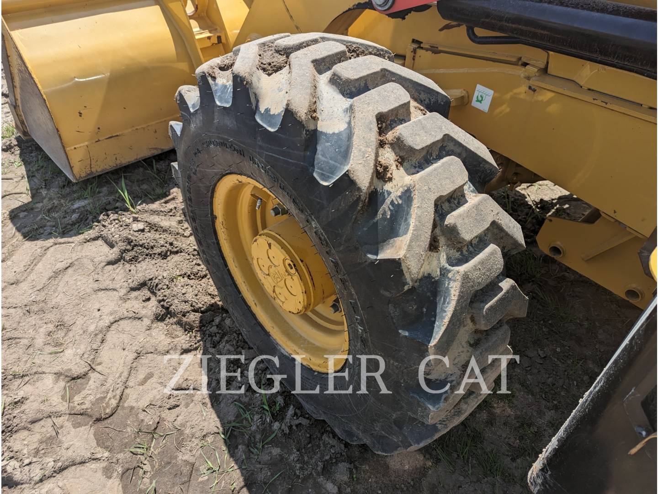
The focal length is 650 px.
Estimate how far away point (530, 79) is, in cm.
149.5
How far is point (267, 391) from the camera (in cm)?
192.1
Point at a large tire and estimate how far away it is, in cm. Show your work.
Pixel: (361, 218)
Endpoints: (259, 40), (469, 409)
Size in pixels = sqrt((469 - 259)^2 + (409 - 40)^2) = 425 px
Physical size: about 88.0 cm
Distance = focal length * physical size / size in pixels = 650 * 88.0 / 425 = 134.6 cm
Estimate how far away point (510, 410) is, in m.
1.850
